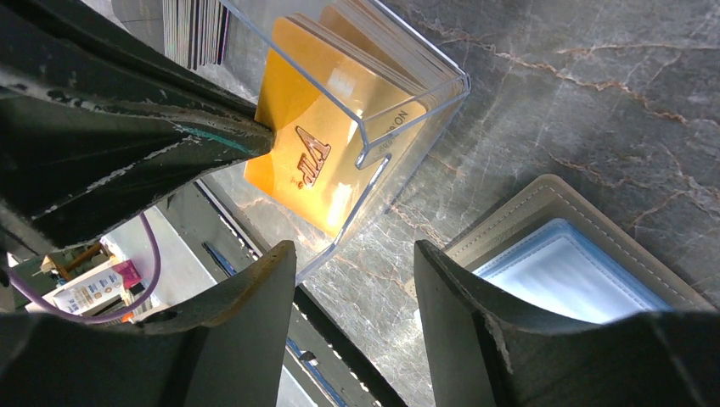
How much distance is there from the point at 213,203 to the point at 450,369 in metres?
0.288

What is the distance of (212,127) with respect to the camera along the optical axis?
0.397ft

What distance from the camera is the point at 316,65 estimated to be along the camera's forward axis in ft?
0.385

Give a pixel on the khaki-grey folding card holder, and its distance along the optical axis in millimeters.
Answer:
[523, 212], 132 millimeters

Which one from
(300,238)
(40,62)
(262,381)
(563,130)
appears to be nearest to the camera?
(40,62)

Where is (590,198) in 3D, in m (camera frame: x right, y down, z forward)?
(0.078, -0.002, 0.123)

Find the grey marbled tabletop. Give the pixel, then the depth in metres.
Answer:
[594, 85], 0.108 metres

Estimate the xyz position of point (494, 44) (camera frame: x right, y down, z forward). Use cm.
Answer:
(4.5, -5.3, 12.1)

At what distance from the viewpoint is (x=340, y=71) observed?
116 millimetres

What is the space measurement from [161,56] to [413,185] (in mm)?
110

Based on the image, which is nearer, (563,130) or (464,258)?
(563,130)

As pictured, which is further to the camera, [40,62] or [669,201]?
[669,201]

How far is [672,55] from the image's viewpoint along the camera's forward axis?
9.4cm

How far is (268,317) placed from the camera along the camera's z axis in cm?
10.4

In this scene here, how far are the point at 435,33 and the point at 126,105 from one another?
0.102 m

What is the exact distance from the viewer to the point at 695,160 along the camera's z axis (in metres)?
0.101

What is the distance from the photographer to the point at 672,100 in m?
0.098

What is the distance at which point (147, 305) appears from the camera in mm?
699

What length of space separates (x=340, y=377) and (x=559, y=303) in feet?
0.796
